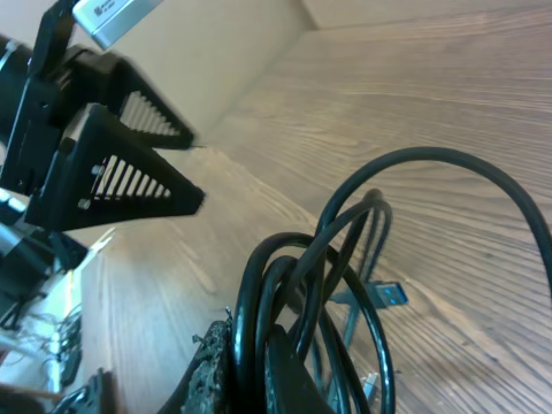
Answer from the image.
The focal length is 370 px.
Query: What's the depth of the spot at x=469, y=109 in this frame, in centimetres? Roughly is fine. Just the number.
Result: 43
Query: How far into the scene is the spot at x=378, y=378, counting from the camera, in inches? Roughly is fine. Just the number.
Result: 12
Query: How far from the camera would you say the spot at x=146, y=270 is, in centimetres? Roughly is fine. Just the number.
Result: 67
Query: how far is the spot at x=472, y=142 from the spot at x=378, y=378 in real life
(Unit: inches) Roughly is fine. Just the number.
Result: 10
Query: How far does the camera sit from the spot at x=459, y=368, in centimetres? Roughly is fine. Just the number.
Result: 28
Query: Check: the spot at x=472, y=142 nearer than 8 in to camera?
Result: No.
